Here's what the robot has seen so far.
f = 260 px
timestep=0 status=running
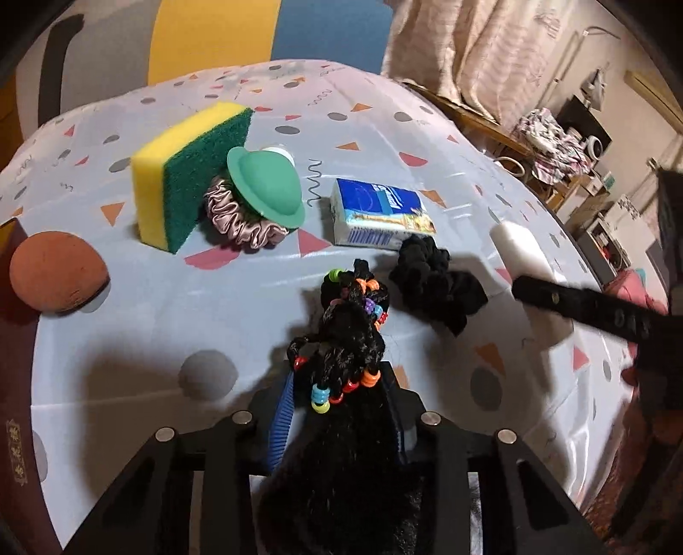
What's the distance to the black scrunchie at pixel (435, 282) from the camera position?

14.6 cm

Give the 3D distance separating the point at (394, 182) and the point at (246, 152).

16.1 cm

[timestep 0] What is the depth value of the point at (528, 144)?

99.9 cm

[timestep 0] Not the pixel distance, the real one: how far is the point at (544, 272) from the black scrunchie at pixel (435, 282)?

10.0 cm

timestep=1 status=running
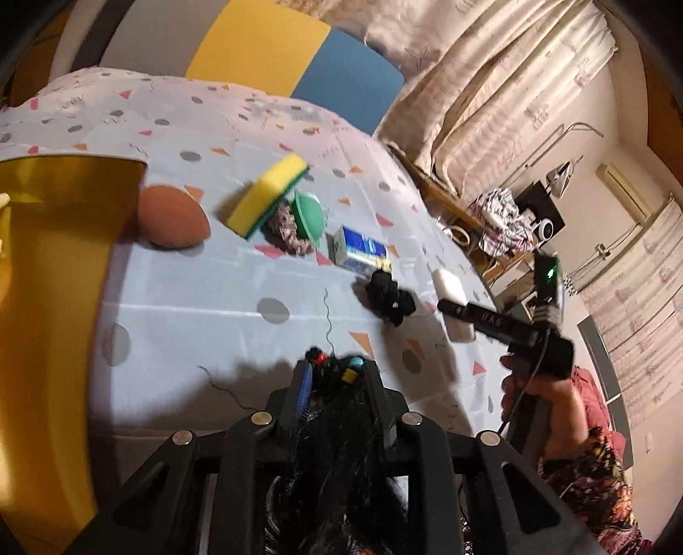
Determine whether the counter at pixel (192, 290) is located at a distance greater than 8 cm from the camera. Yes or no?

yes

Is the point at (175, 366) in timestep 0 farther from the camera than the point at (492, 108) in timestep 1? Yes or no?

no

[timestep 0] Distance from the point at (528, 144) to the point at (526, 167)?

15.9 cm

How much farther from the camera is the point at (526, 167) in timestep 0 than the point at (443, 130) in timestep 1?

15.3 cm

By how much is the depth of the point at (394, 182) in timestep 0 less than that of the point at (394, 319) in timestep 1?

4.6 cm

